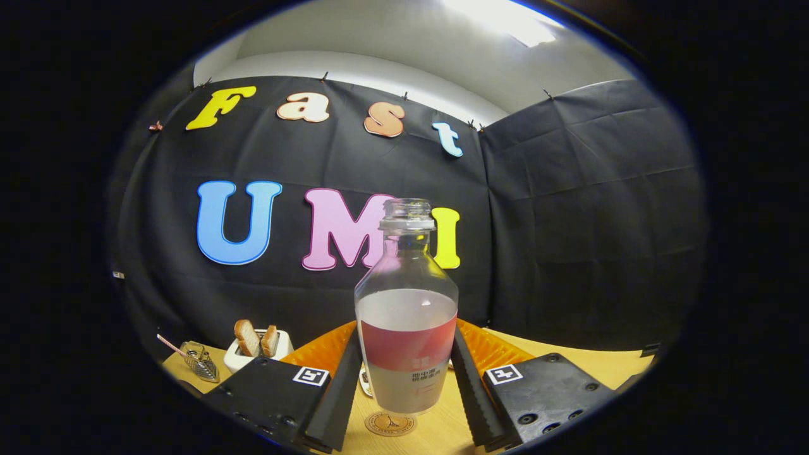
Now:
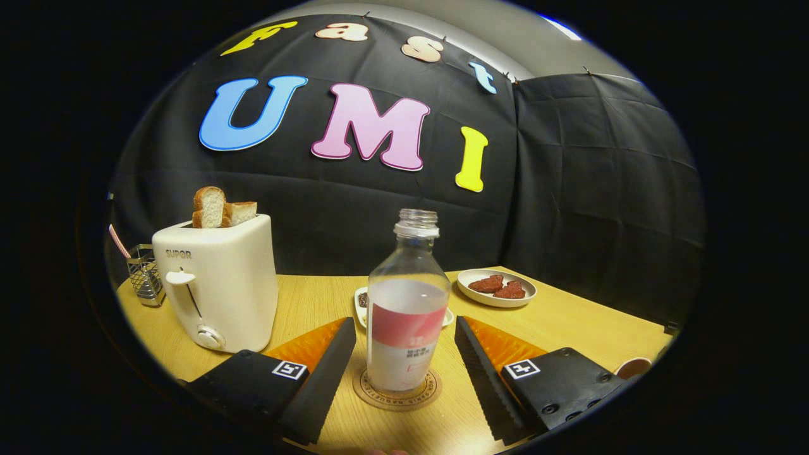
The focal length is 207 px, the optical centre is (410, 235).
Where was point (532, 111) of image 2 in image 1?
[500, 163]
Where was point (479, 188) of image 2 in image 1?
[456, 264]
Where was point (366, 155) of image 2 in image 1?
[350, 263]
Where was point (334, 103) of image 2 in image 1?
[311, 214]
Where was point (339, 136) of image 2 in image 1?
[323, 249]
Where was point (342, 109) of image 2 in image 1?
[320, 220]
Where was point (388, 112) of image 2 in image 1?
[361, 215]
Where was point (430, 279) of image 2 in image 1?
moved
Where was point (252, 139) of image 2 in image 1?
[249, 255]
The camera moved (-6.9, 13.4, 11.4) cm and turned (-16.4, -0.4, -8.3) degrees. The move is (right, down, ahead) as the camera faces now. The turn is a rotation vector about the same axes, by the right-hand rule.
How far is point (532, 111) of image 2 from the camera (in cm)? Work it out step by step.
Match in image 1: (500, 163)
Lens distortion: too large to triangulate
Estimated depth ≈ 85.7 cm
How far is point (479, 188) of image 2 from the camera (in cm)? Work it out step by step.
Match in image 1: (456, 264)
Lens distortion: too large to triangulate
Estimated depth ≈ 78.6 cm
